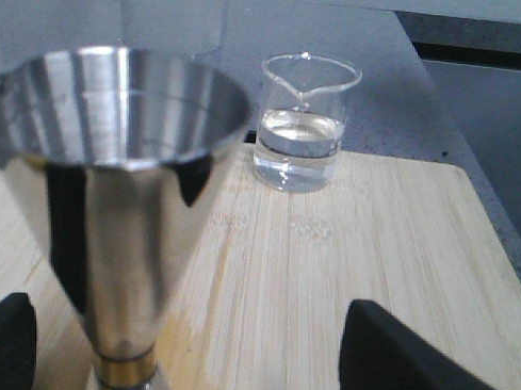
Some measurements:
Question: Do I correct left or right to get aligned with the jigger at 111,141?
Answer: left

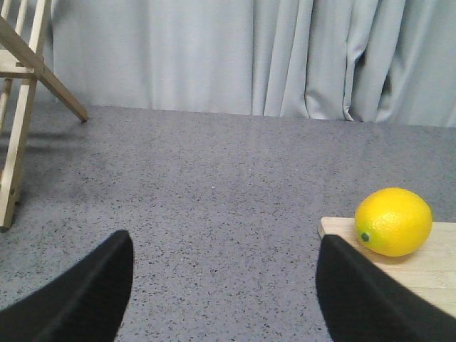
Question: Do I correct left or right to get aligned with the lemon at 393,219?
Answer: right

